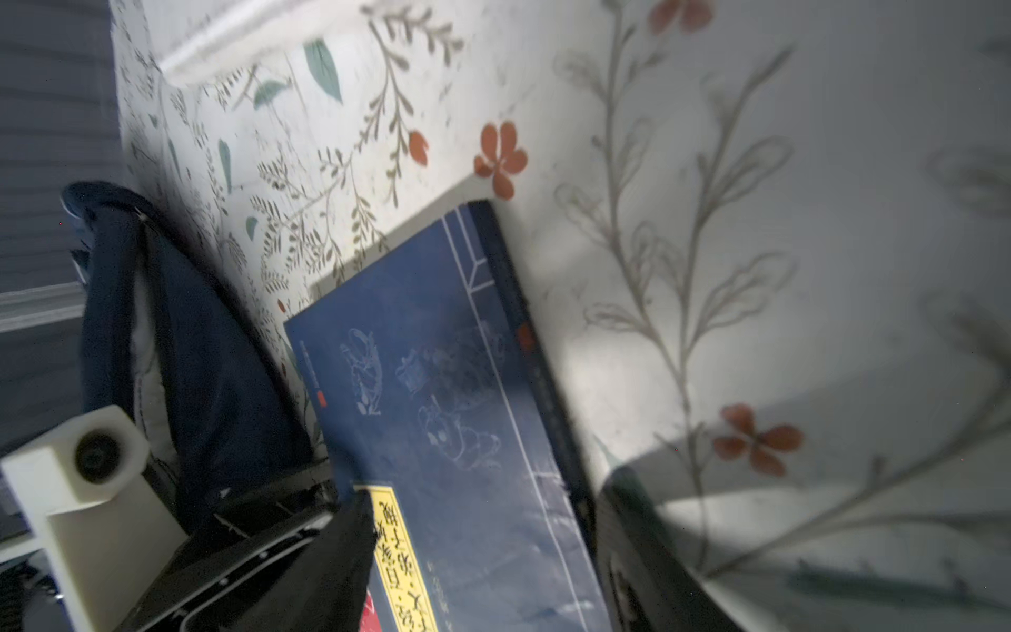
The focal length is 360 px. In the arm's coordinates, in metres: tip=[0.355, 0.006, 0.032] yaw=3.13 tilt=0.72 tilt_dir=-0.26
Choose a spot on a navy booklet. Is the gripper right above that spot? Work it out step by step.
Navy booklet: at (423, 369)
Going straight down, the gripper lands at: (509, 484)
Offset right in the picture: about -0.033 m
Offset up in the picture: about 0.024 m
Picture right, in the arm's axes = (cos(yaw), sin(yaw)) = (cos(3.13), sin(3.13)) = (-1.000, 0.012)
Picture up, in the arm's axes = (-sin(yaw), cos(yaw)) = (-0.012, -1.000)
Move = offset right * picture right + offset up * picture up = -0.033 * (-1.000, 0.012) + 0.024 * (-0.012, -1.000) = (0.033, -0.024) m
Target = tip + move = (0.355, 0.006) + (0.033, -0.024) = (0.388, -0.018) m
Length of the move = sqrt(0.033^2 + (-0.024)^2) = 0.041 m
Lined up (within 0.02 m)? 0.041 >= 0.02, so no
